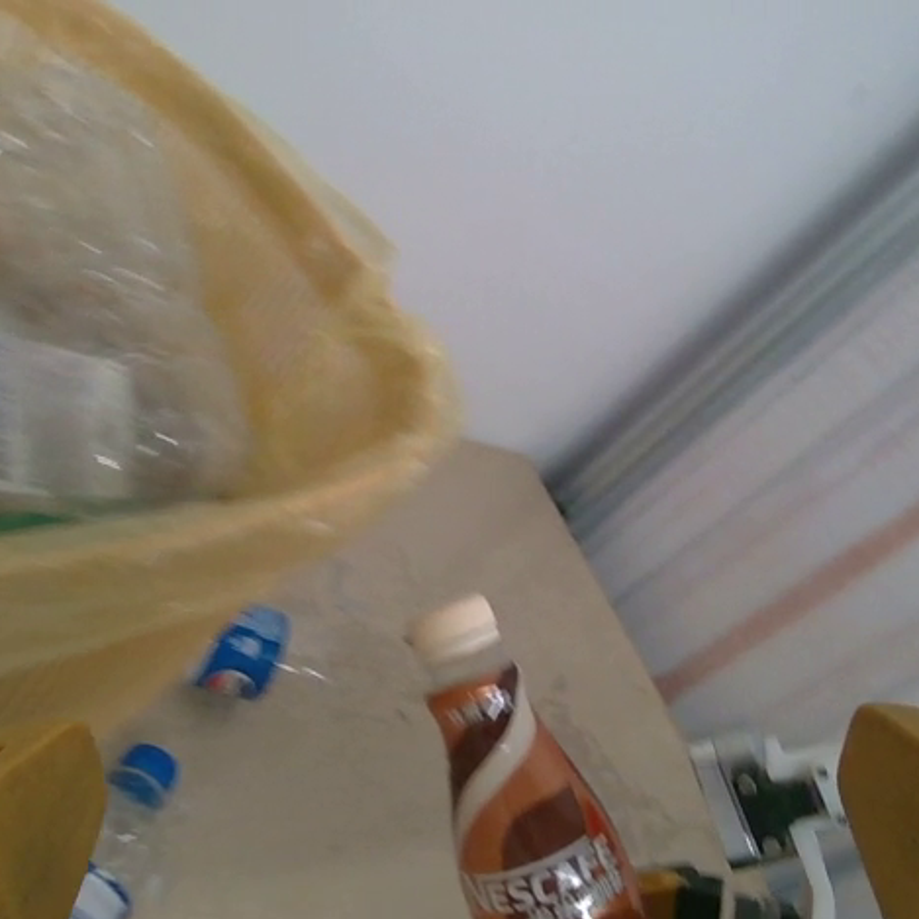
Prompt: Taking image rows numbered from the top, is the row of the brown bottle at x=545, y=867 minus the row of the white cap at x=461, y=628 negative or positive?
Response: positive

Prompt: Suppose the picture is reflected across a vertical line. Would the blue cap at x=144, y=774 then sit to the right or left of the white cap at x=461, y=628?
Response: right

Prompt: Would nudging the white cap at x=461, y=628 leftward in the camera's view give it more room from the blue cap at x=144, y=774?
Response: no

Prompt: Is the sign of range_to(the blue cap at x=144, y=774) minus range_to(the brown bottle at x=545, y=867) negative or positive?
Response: positive

